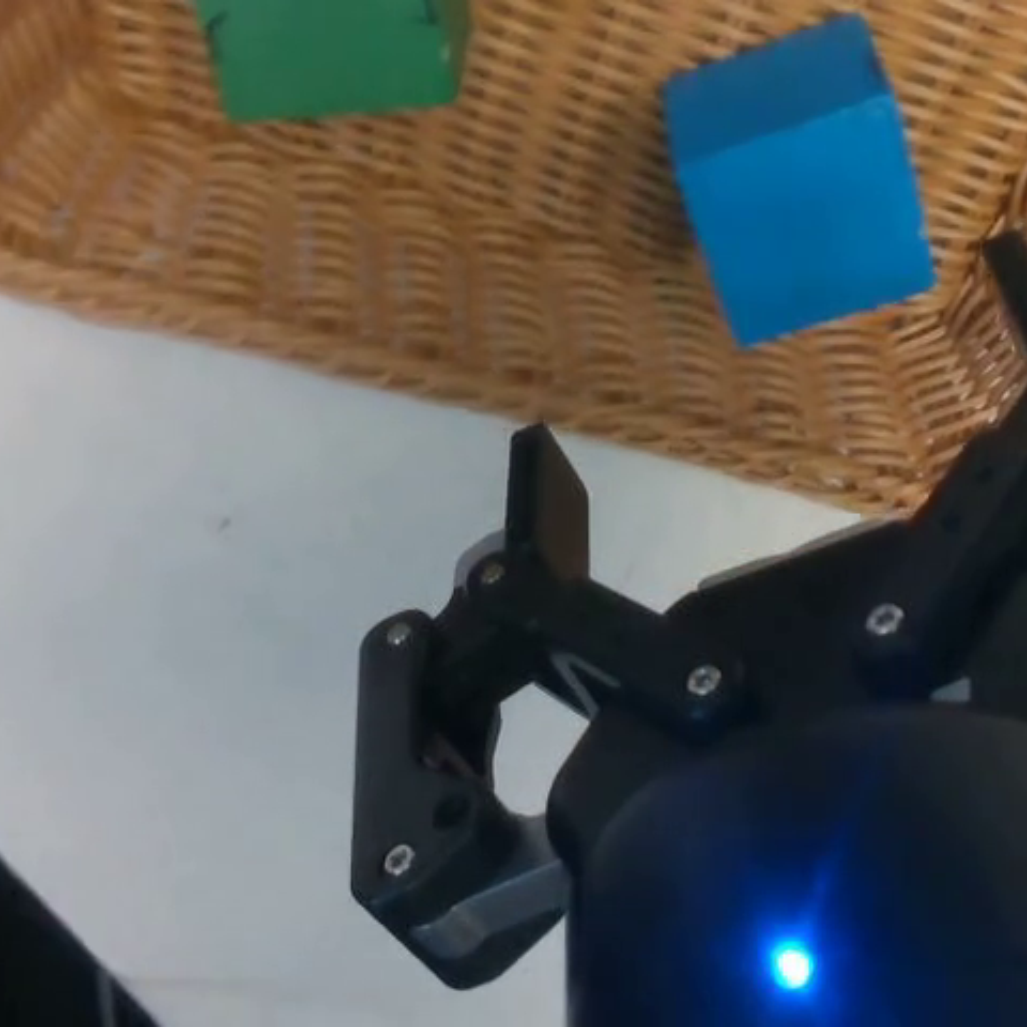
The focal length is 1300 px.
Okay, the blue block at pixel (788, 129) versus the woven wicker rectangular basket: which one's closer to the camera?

The blue block

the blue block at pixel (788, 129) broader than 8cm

No

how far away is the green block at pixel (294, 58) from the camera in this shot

27.0cm

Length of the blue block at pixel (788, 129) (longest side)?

6.8cm

